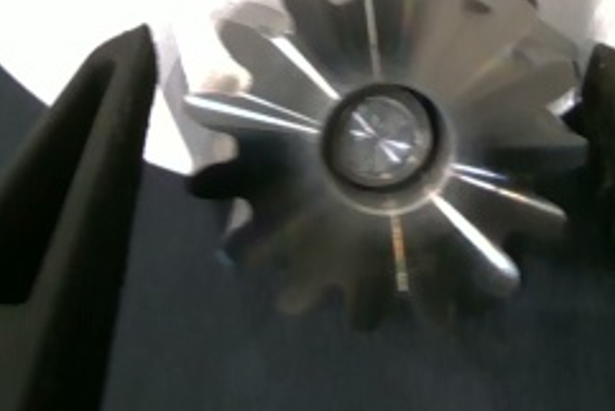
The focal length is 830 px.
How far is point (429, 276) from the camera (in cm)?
10.6
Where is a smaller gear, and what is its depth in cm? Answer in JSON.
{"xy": [389, 118], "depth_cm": 10.5}
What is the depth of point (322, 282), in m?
0.107
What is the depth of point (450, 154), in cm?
10.4
